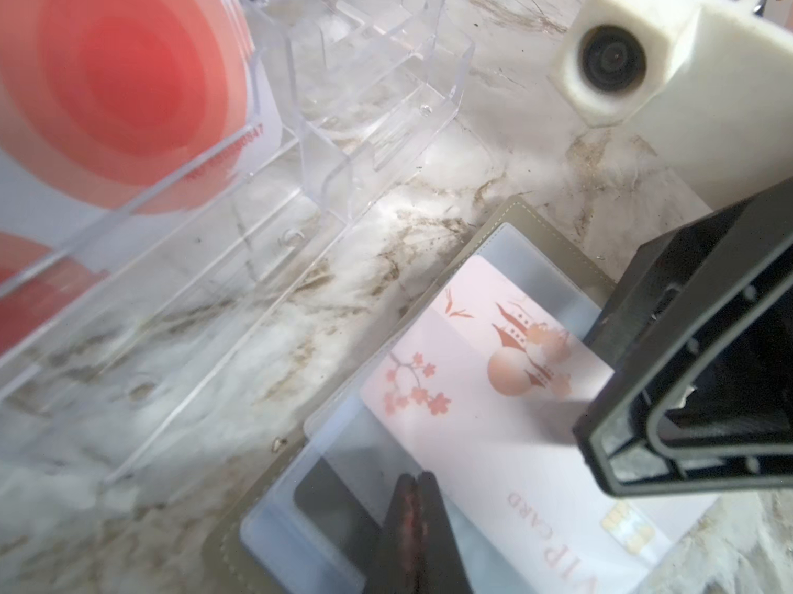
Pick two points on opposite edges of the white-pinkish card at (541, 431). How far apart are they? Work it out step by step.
Physical size ≈ 5.6 cm
Edges: (460, 508), (609, 368)
Apparent size = √((609 - 460)² + (508 - 368)²) = 204 px
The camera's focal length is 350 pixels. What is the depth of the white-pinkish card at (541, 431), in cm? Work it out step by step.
Distance = focal length · physical size / apparent size = 350 · 5.6 / 204 = 9.6 cm
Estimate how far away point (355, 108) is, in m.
0.160
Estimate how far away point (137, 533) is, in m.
0.082
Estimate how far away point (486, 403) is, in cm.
10.0
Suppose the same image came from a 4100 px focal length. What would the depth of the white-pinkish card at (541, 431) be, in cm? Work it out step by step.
Distance = focal length · physical size / apparent size = 4100 · 5.6 / 204 = 112.5 cm
